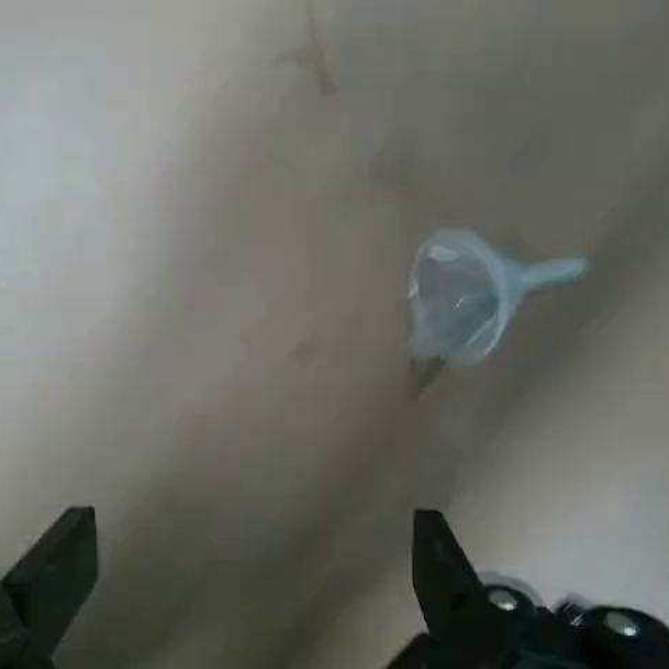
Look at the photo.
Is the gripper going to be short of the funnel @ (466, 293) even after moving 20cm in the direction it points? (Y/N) Y
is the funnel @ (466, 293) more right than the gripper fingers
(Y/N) Y
